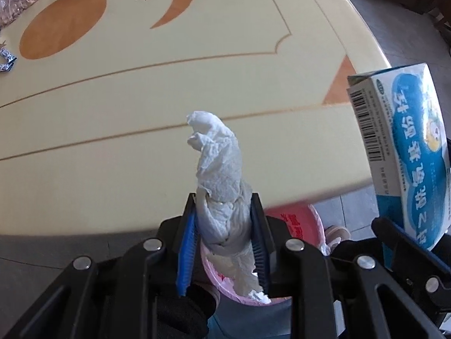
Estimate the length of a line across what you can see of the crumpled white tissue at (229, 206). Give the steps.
Actual span ≈ 2.5 cm
Endpoints: (197, 212), (250, 203)
Span in pixels = √((250 − 197)² + (212 − 203)²) = 54 px
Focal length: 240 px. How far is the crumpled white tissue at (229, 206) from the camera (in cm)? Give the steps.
Depth = focal length × actual span / span in pixels = 240 × 2.5 / 54 = 11.1 cm
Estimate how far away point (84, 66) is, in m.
0.310
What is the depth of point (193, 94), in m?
0.307
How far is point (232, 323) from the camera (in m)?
0.598
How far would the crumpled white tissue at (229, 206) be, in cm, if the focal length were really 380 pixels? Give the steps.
Depth = focal length × actual span / span in pixels = 380 × 2.5 / 54 = 17.6 cm
